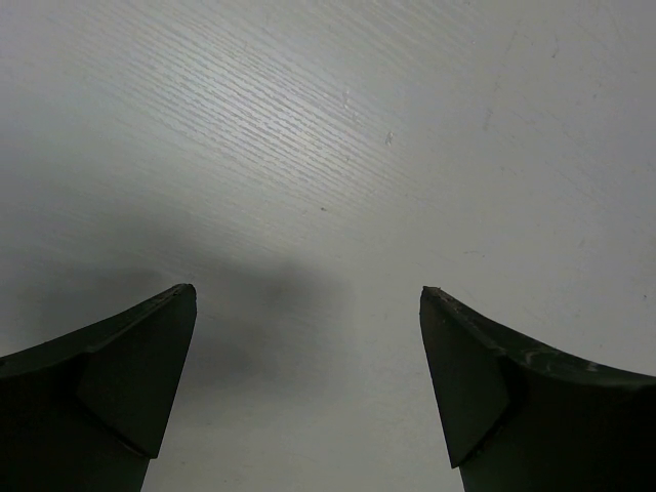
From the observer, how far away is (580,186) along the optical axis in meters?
0.26

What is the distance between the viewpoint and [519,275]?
0.26 m

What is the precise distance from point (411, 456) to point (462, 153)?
0.20m

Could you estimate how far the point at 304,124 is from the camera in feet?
0.65

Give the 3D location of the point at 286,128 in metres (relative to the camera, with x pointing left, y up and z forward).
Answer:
(0.016, 0.059, 0.196)

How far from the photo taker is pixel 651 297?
0.31 m

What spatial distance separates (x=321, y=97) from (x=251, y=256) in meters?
0.09

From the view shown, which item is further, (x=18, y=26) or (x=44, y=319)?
(x=44, y=319)

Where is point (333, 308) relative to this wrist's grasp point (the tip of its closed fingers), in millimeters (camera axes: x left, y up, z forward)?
(-13, -16, 75)

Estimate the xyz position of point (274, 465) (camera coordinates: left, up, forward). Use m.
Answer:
(0.027, -0.126, 0.233)

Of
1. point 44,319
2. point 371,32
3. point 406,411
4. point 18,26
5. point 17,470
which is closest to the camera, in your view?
point 17,470

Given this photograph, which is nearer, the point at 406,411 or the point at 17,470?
the point at 17,470

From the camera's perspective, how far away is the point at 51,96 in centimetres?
16.3

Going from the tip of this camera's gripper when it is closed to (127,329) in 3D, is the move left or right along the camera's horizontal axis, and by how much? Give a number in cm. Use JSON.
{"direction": "left", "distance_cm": 4.3}

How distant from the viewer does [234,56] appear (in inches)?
7.16

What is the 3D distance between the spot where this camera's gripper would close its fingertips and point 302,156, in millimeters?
82

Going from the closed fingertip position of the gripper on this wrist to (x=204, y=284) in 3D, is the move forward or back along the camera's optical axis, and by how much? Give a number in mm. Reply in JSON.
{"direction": "forward", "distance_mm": 49}

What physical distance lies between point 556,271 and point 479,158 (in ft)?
0.34

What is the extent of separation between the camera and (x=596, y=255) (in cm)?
28.2

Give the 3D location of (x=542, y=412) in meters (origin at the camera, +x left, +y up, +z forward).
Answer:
(-0.037, -0.027, 0.067)

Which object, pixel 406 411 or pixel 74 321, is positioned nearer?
pixel 74 321

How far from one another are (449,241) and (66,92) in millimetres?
206

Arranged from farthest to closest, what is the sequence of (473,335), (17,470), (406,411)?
1. (406,411)
2. (473,335)
3. (17,470)

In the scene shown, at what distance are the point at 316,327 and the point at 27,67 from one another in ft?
0.57

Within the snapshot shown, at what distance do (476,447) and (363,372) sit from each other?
147 mm

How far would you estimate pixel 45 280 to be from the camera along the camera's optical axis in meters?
0.18

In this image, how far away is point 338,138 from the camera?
20.5cm
